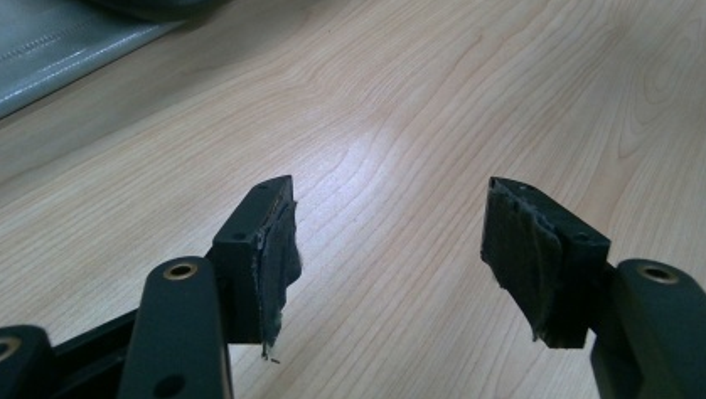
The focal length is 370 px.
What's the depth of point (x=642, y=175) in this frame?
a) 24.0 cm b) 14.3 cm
a)
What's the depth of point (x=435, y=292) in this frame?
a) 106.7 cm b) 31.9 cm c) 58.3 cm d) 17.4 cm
d)
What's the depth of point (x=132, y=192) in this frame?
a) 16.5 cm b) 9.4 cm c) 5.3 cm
a)
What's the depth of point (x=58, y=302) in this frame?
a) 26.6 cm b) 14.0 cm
b)
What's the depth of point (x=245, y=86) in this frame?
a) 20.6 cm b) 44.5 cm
a)
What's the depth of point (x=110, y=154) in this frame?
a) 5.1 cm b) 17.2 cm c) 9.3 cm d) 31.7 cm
b)
